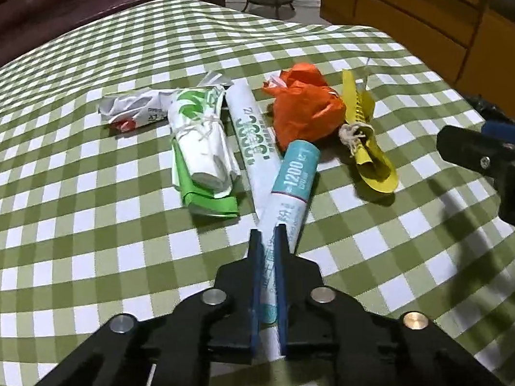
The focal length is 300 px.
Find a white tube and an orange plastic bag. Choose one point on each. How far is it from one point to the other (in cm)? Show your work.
White tube: at (256, 143), depth ≈ 16.7 cm
Orange plastic bag: at (309, 110), depth ≈ 15.1 cm
Gap in the image plane ≈ 3.3 cm
Depth gap = 16.7 − 15.1 = 1.6 cm
Total distance = √(gap in the image plane² + depth gap²) = √(3.3² + 1.6²) = 3.7 cm
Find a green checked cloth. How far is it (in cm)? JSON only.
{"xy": [21, 226], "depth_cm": 13.6}
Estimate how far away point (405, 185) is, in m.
0.16
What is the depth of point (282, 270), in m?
0.09
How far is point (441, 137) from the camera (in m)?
0.13
